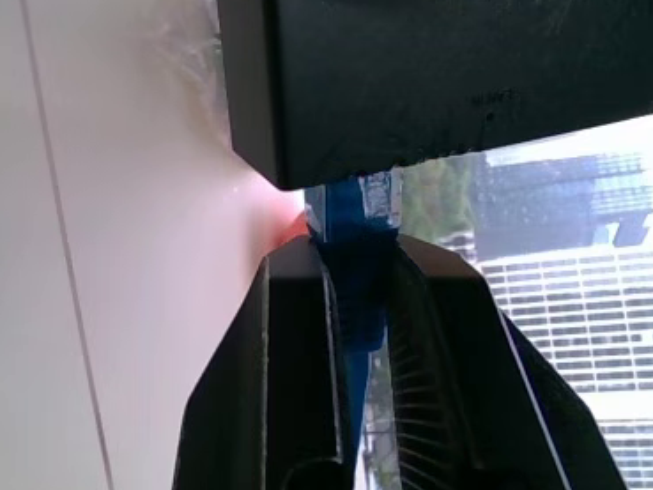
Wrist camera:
Could you figure out which of the surface at (75, 342) and the surface at (468, 306) is farther away?
The surface at (75, 342).
If I'm looking through this camera, how far away is the surface at (427, 319)? (Unit: cm)
Approximately 7.4 centimetres.
how far apart the surface at (468, 306) and the surface at (427, 319)
(Unit: cm)
Estimated: 0.5 centimetres.
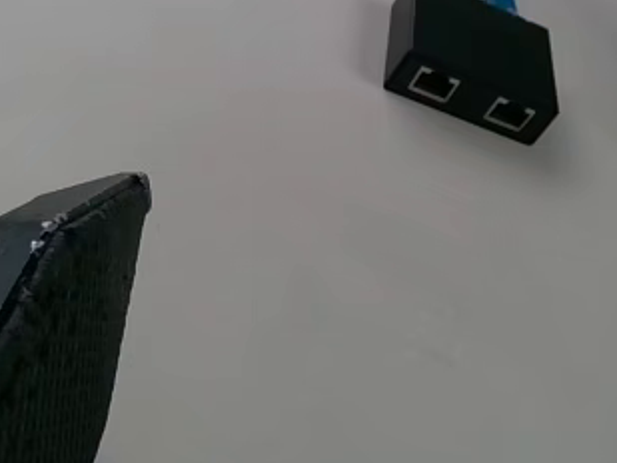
Could you figure out which of the surface at (418, 366) and the surface at (548, 66) is farther away?
The surface at (548, 66).
If I'm looking through this camera, how far away is the surface at (36, 224)? (Unit: cm)
Approximately 7.7 centimetres.
how far apart the surface at (528, 166) and the surface at (548, 66)
(Unit: cm)
Estimated: 3.5 centimetres.
